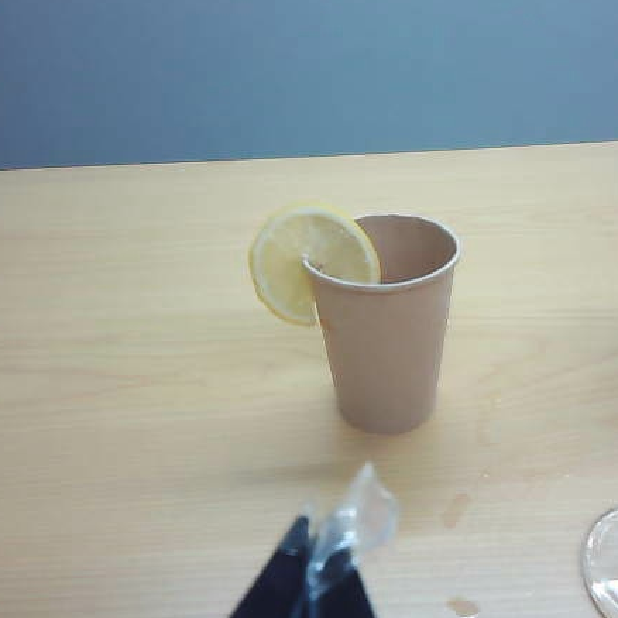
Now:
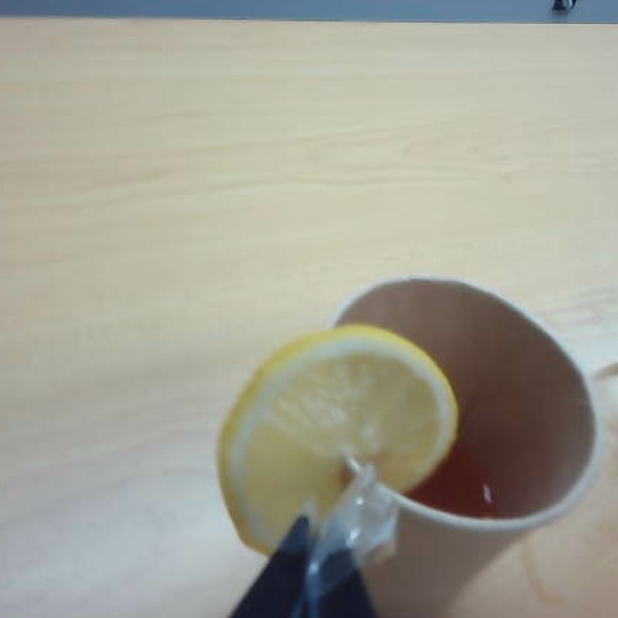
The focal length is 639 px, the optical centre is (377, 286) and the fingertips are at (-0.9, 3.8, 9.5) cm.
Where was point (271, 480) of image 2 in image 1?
[271, 267]
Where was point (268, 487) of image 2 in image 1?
[274, 273]
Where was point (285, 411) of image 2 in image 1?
[280, 236]
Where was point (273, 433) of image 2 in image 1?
[274, 246]
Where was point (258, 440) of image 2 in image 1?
[267, 247]
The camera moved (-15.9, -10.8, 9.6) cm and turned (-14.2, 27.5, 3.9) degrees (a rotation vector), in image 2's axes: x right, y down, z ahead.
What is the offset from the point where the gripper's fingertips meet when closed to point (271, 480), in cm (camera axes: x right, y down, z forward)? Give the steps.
Same point in image 1: (271, 267)
Lens distortion: small
Without the rotation = (271, 267) rotated by (14.2, -27.5, -3.9) degrees = (-127, 98)
Parallax in x = -127 - 271 = -398 px
Pixels from centre = -127 - 377 = -504 px
Depth = (focal length * move right - pixels from centre * move ahead) / parallax = (639 * (-15.9) - (-504) * 9.6) / (-398) = (-10160.1 - (-4838.4)) / (-398) = -5321.7 / (-398) = 13.4 cm
Right of the camera = (x - centre x) * depth / focal length = (271 - 377) * 13.4 / 639 = -2.2 cm
Down from the camera = (y - centre y) * depth / focal length = (480 - 286) * 13.4 / 639 = 4.1 cm
Offset = (right, down, depth) - fingertips = (-2.2, 4.1, 13.4) - (-0.9, 3.8, 9.5) = (-1.3, 0.3, 3.9) cm
Would closing now pinch that exact spot? no
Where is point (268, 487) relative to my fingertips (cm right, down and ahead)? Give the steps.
Same point in image 1: (274, 273)
Lens distortion: small
Without the rotation = (274, 273) rotated by (14.2, -27.5, -3.9) degrees = (-121, 106)
Parallax in x = -121 - 268 = -389 px
Pixels from centre = -121 - 377 = -498 px
Depth = (focal length * move right - pixels from centre * move ahead) / parallax = (639 * (-15.9) - (-498) * 9.6) / (-389) = (-10160.1 - (-4780.8)) / (-389) = -5379.3 / (-389) = 13.8 cm
Right of the camera = (x - centre x) * depth / focal length = (268 - 377) * 13.8 / 639 = -2.4 cm
Down from the camera = (y - centre y) * depth / focal length = (487 - 286) * 13.8 / 639 = 4.3 cm
Offset = (right, down, depth) - fingertips = (-2.4, 4.3, 13.8) - (-0.9, 3.8, 9.5) = (-1.5, 0.5, 4.3) cm
Would closing now pinch that exact spot? no
